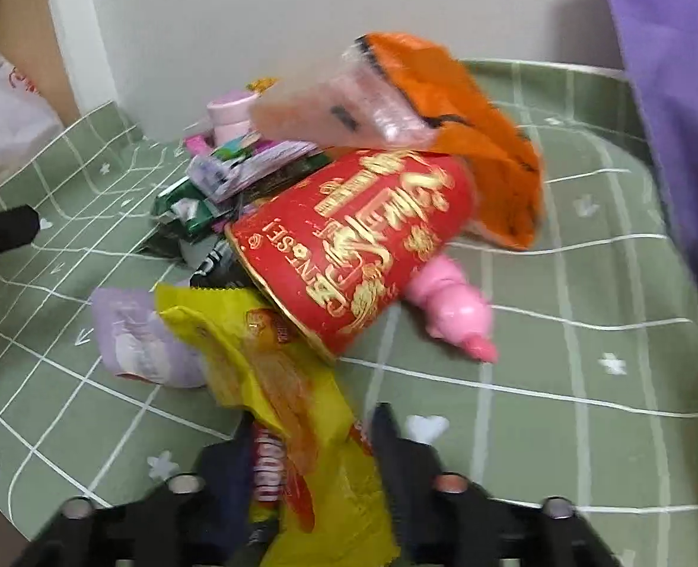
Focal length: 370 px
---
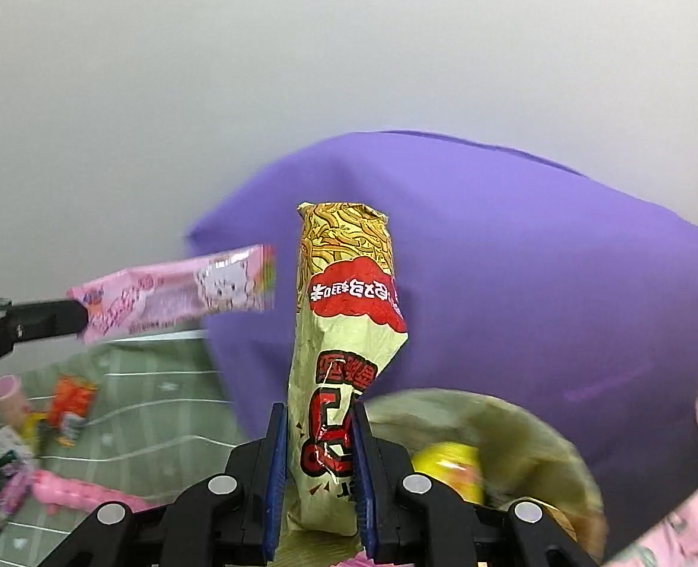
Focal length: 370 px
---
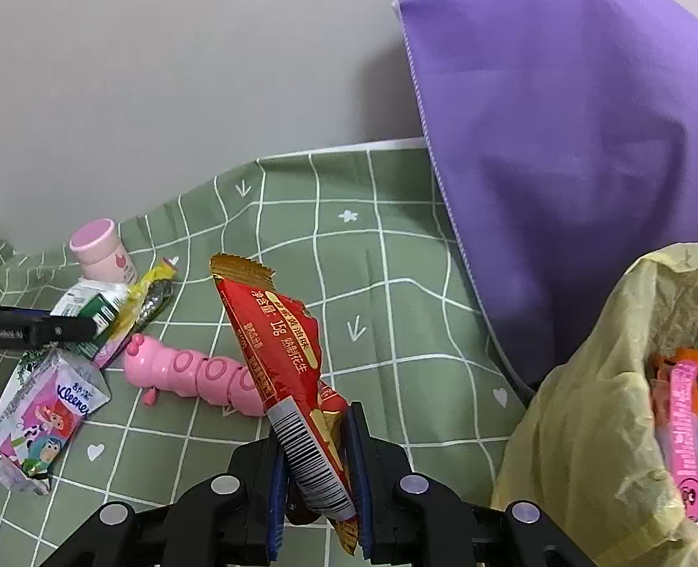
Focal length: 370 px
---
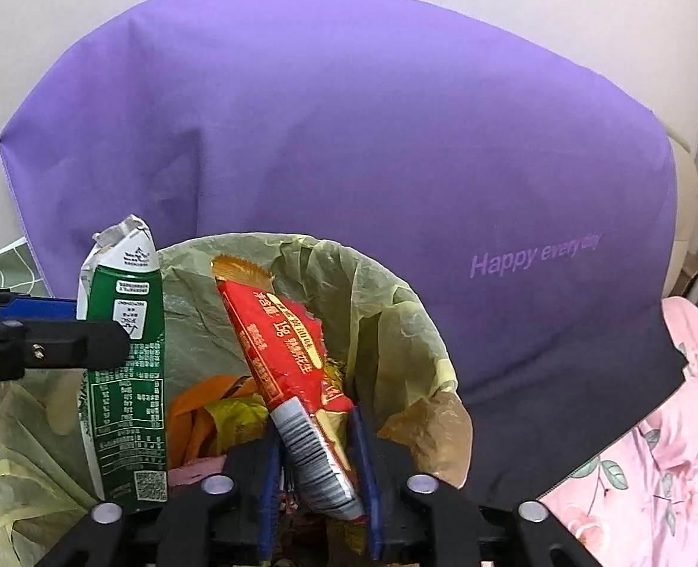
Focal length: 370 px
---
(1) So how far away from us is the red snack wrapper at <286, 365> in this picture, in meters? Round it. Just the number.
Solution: 0.10
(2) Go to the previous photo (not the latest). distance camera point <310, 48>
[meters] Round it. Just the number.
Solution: 0.25
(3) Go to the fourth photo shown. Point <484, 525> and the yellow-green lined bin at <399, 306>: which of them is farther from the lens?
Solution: yellow-green lined bin at <399, 306>
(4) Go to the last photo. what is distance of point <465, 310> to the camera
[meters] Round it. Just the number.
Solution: 0.39
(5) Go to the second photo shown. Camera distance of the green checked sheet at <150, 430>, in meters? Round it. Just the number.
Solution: 0.30
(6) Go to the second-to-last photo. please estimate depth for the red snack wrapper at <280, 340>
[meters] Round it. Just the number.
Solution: 0.09
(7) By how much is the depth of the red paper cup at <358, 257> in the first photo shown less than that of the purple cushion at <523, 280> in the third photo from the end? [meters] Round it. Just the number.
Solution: 0.22
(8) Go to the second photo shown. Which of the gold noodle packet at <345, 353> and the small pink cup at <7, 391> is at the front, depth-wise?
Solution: gold noodle packet
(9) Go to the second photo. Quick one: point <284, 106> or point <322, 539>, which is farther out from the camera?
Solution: point <284, 106>
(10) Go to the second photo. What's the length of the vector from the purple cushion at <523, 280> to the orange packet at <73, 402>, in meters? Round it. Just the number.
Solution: 0.51
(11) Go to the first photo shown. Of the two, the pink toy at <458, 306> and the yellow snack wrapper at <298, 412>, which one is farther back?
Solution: pink toy
